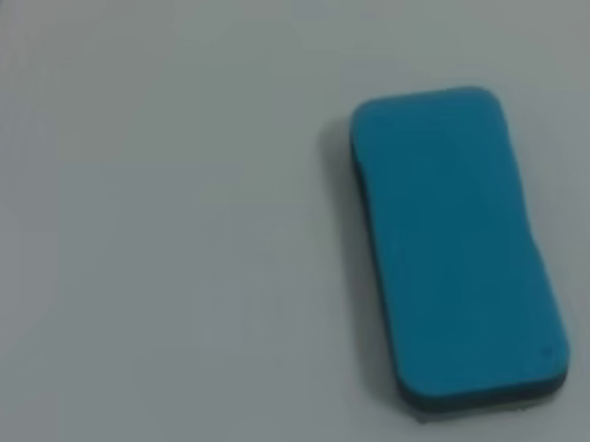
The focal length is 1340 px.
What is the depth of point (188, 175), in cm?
42.3
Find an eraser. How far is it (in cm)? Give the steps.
Position in the image: (460, 253)
Edges: (373, 267), (531, 234)
Span in pixels = sqrt((531 - 373)**2 + (267 - 234)**2) = 161 px
Real span ~ 4.5 cm
Depth = focal length * real span / span in pixels = 1340 * 4.5 / 161 = 37.5 cm
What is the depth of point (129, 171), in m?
0.42
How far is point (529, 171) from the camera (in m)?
0.42
